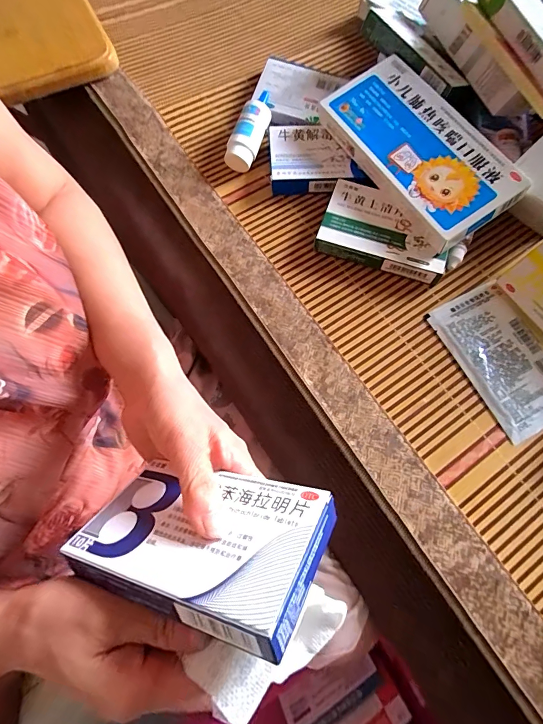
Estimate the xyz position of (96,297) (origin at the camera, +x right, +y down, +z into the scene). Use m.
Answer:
(-0.128, -0.050, 0.287)

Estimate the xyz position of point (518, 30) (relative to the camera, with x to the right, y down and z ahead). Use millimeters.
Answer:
(244, -327, 323)

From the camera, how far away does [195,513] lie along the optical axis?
199 millimetres

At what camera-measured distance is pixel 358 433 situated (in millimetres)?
324

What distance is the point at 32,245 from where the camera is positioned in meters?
0.266

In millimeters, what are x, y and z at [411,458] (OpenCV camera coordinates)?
(122, 80, 315)

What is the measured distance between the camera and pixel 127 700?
0.624 ft

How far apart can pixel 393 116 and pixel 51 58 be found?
1.354 ft

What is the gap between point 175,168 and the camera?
1.360ft

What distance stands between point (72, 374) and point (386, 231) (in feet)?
1.012

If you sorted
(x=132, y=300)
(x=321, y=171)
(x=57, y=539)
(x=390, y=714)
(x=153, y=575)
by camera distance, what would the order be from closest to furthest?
(x=153, y=575), (x=132, y=300), (x=57, y=539), (x=321, y=171), (x=390, y=714)

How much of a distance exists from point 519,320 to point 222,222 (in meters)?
0.318

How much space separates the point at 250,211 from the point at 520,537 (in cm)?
39.5

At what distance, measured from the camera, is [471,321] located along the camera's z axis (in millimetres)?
344

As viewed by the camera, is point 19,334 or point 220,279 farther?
point 220,279

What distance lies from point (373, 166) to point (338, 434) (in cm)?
27.2

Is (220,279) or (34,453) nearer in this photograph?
(34,453)

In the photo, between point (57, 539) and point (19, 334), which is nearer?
point (19, 334)

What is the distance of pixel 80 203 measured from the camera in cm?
33.2

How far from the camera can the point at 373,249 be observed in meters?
0.352

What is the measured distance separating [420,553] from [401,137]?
15.21 inches

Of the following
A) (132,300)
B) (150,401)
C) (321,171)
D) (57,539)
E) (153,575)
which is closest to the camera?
(153,575)

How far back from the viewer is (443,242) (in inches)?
13.14
